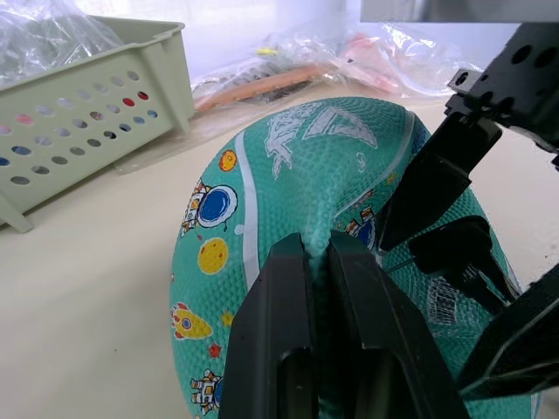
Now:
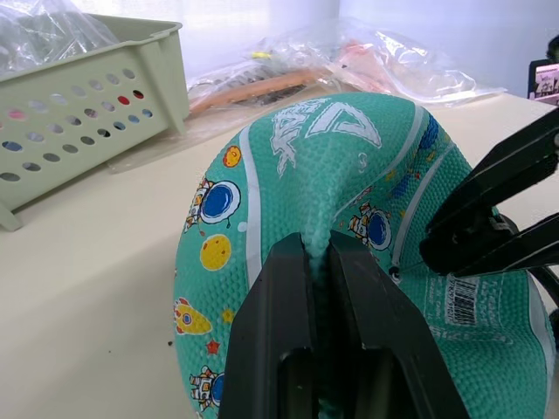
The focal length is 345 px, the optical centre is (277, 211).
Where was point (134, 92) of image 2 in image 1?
[138, 93]
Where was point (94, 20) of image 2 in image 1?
[98, 23]
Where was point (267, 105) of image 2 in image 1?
[272, 102]
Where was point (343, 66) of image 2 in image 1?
[349, 61]
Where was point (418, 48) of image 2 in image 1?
[426, 40]
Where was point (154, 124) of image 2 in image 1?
[159, 125]
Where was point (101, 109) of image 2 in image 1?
[107, 111]
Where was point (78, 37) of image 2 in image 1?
[82, 41]
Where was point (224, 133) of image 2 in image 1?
[230, 131]
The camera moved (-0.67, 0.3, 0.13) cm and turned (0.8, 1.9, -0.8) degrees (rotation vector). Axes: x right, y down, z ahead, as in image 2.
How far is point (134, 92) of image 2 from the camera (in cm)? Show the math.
In image 1: (138, 93)
Lens distortion: small
With the camera's turn undone = (138, 93) rotated by (-0.8, -1.9, 0.8) degrees = (127, 95)
Parallax in x = 127 - 134 = -7 px, too small to triangulate
Estimated depth ≈ 33.2 cm
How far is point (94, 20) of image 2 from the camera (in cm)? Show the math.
In image 1: (98, 23)
Lens distortion: small
With the camera's turn undone = (98, 23) rotated by (-0.8, -1.9, 0.8) degrees = (87, 23)
Parallax in x = 87 - 94 = -7 px, too small to triangulate
Estimated depth ≈ 35.8 cm
